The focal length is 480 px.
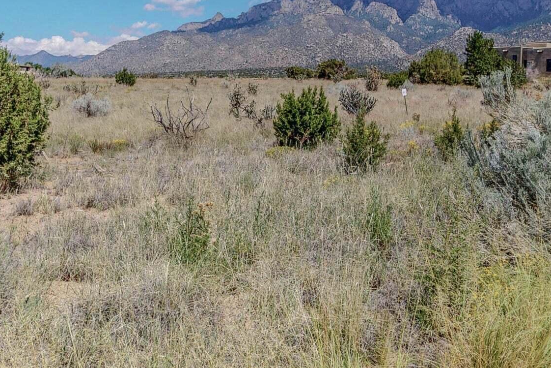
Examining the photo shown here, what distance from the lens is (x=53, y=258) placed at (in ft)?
15.8

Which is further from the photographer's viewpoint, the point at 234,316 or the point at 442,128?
the point at 442,128

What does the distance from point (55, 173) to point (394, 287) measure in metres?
7.18

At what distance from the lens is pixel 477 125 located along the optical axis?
10.8 m

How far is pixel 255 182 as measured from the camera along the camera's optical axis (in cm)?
706

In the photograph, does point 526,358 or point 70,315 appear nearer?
point 526,358

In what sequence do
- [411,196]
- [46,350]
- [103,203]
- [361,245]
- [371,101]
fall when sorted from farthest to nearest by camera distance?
[371,101] → [103,203] → [411,196] → [361,245] → [46,350]

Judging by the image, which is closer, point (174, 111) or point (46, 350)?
point (46, 350)

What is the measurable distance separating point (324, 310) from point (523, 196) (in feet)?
7.24

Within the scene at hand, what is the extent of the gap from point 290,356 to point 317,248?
178 cm

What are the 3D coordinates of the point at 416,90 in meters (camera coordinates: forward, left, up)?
(24.61, -7.60, 4.95)

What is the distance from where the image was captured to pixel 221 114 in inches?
671

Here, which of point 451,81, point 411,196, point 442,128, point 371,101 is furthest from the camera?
point 451,81

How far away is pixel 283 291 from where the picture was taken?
3638 mm

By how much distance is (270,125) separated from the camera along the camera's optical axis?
14.4m

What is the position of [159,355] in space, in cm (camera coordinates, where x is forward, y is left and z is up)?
(279, 54, -83)

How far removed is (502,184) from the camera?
4558mm

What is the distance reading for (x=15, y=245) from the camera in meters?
5.36

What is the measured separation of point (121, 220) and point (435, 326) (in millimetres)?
3928

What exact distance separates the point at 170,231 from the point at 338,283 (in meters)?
2.00

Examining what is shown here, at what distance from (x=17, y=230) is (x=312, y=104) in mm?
6318

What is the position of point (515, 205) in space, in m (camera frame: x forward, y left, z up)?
(4.25, -2.25, -0.22)

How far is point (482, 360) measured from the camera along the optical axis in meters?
2.38
